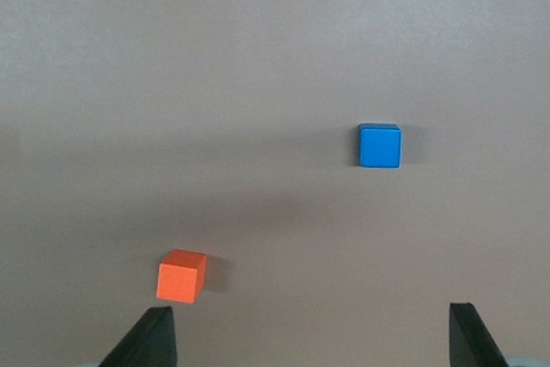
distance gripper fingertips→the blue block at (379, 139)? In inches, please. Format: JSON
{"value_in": 16.6}
